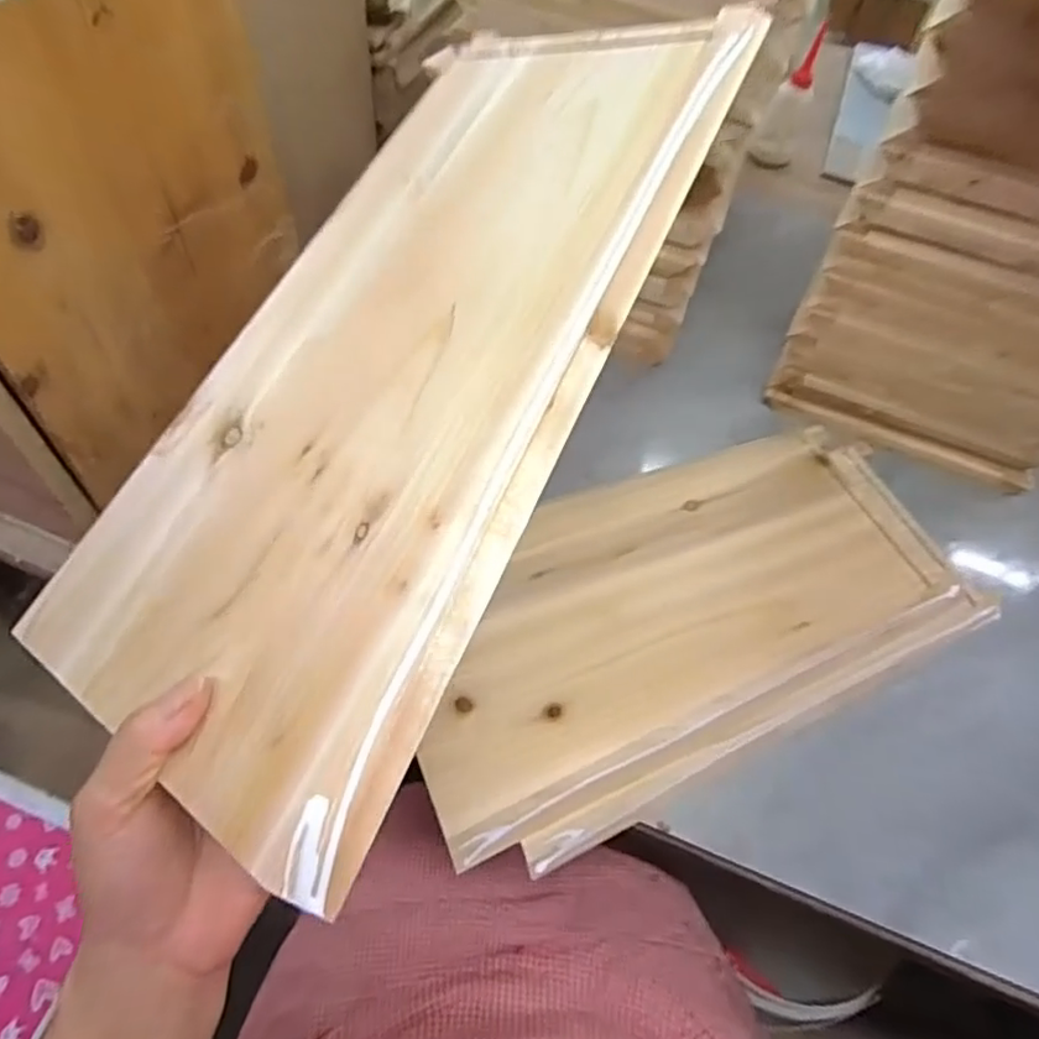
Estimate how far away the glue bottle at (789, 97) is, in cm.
98.2
